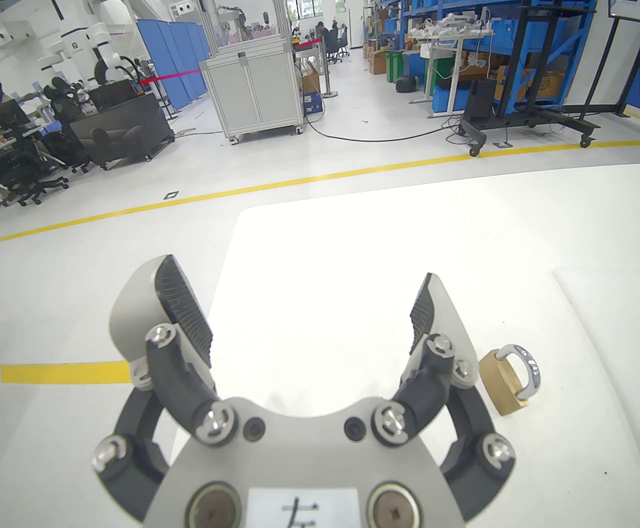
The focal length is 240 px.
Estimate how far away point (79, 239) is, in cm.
175.0
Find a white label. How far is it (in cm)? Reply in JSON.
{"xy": [272, 506], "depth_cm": 4.4}
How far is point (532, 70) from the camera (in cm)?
179.8
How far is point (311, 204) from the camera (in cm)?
42.8
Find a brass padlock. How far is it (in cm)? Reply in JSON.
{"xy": [503, 385], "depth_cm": 18.0}
